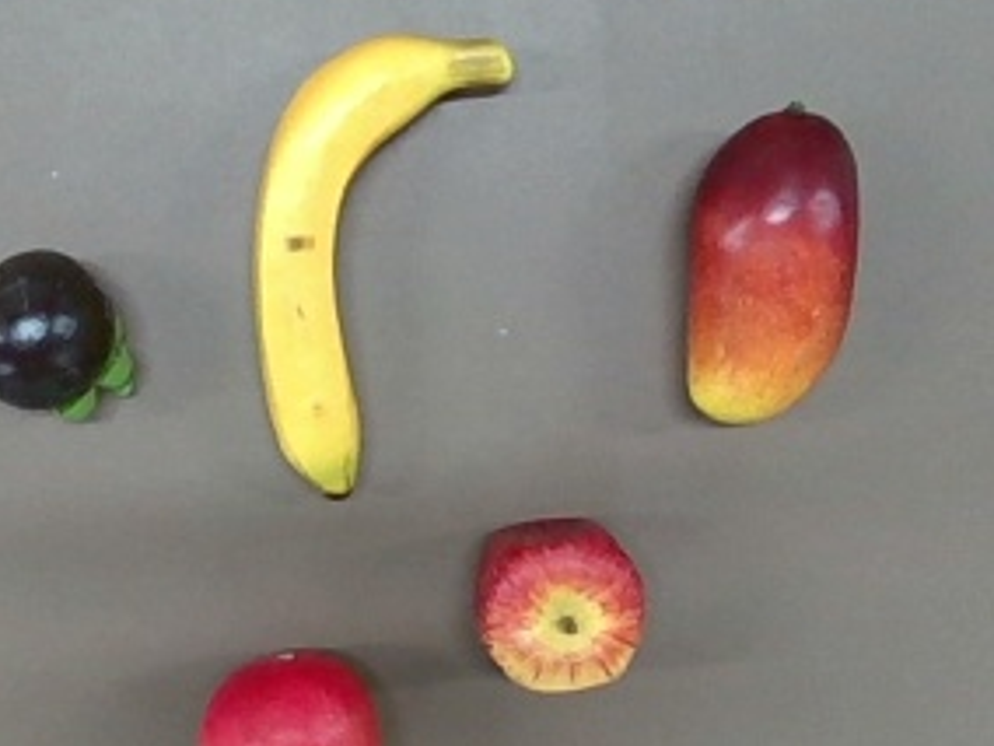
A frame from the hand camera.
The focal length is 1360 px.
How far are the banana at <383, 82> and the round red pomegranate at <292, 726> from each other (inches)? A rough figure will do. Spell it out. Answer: ten inches
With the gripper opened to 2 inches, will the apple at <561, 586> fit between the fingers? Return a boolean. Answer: false
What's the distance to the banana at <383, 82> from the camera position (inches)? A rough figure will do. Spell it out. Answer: twenty inches
